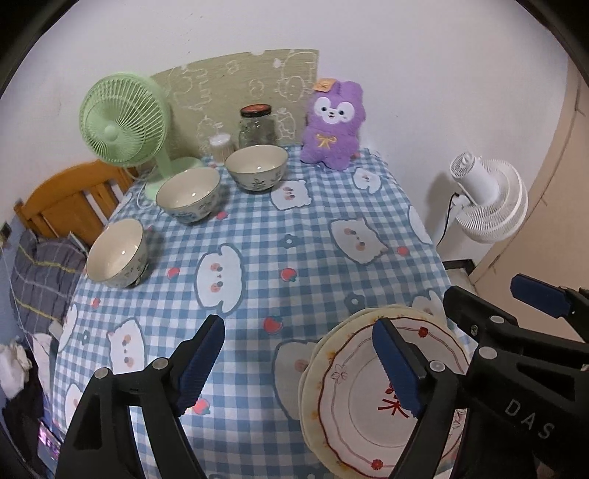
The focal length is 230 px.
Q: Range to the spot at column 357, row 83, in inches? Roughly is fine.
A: roughly 16 inches
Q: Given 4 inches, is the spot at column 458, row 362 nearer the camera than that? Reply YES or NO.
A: NO
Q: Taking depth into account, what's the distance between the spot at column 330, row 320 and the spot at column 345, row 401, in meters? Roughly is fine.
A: roughly 0.11 meters
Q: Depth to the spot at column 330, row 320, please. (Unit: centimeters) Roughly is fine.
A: roughly 28 centimeters
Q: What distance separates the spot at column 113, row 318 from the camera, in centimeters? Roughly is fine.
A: roughly 27 centimeters
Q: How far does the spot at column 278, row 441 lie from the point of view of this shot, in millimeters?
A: roughly 189 millimeters
